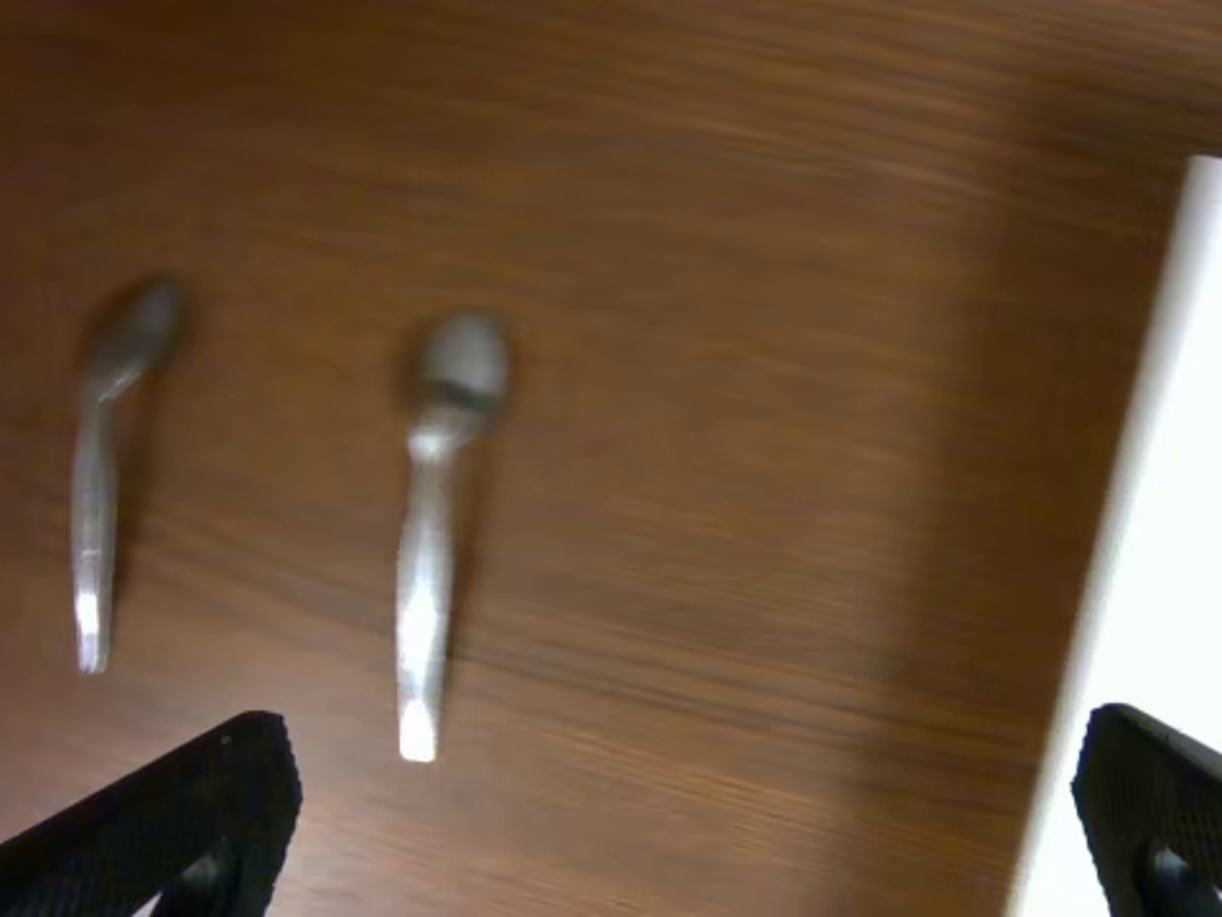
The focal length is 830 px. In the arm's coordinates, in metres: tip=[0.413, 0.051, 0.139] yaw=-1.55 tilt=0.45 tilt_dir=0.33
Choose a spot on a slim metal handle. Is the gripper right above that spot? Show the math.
Slim metal handle: pixel (92, 454)
Going straight down, the gripper lands at: (762, 562)
Offset right in the picture: about -0.219 m
Offset up in the picture: about 0.029 m
Picture right, in the arm's axes = (cos(yaw), sin(yaw)) = (cos(-1.55), sin(-1.55)) = (0.021, -1.000)
Picture up, in the arm's axes = (-sin(yaw), cos(yaw)) = (1.000, 0.021)
Move = offset right * picture right + offset up * picture up = -0.219 * (0.021, -1.000) + 0.029 * (1.000, 0.021) = (0.024, 0.220) m
Goal = tip + move = (0.413, 0.051) + (0.024, 0.220) = (0.437, 0.271) m
Length of the move = sqrt(0.024^2 + 0.220^2) = 0.221 m
Lined up (within 0.02 m)? 0.221 >= 0.02, so no
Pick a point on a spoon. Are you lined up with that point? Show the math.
Spoon: pixel (467, 352)
Going straight down, the gripper lands at: (762, 562)
Offset right in the picture: about -0.090 m
Offset up in the picture: about 0.061 m
Picture right, in the arm's axes = (cos(yaw), sin(yaw)) = (cos(-1.55), sin(-1.55)) = (0.021, -1.000)
Picture up, in the arm's axes = (-sin(yaw), cos(yaw)) = (1.000, 0.021)
Move = offset right * picture right + offset up * picture up = -0.090 * (0.021, -1.000) + 0.061 * (1.000, 0.021) = (0.059, 0.091) m
Goal = tip + move = (0.413, 0.051) + (0.059, 0.091) = (0.472, 0.142) m
Length of the move = sqrt(0.059^2 + 0.091^2) = 0.108 m
Lined up (within 0.02 m)? 0.108 >= 0.02, so no
